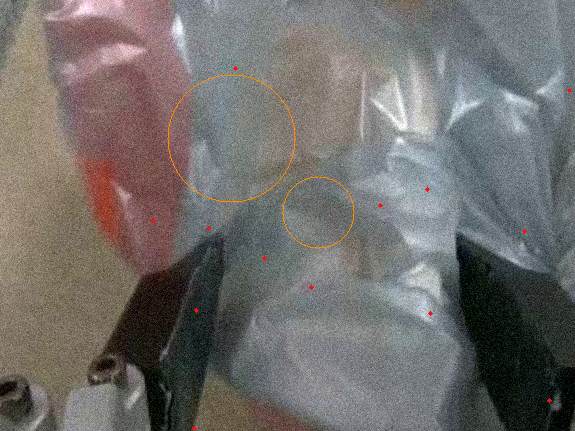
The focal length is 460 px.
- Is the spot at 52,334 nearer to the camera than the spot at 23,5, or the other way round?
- The spot at 52,334 is closer to the camera.
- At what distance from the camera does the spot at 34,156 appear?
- 38.7 cm.
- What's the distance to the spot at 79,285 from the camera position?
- Roughly 35.5 cm from the viewpoint.
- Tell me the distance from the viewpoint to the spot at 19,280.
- Its depth is about 35.0 cm.
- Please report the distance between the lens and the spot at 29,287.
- Roughly 34.9 cm from the viewpoint.
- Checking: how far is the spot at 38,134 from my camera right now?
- Approximately 39.5 cm.
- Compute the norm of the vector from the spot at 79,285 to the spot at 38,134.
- About 11.1 cm.
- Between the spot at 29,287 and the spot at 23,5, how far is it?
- roughly 20.6 cm
